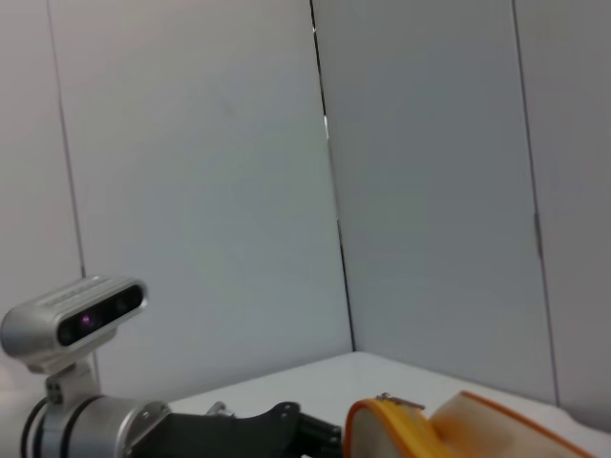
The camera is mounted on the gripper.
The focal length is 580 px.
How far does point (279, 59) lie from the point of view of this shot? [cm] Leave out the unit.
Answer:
93.5
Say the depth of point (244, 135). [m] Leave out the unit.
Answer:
0.906
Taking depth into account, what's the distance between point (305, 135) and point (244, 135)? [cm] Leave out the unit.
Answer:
10.5
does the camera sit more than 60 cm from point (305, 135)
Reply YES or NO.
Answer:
YES
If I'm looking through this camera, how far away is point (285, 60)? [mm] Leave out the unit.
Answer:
940
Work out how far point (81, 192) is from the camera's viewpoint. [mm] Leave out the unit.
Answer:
798
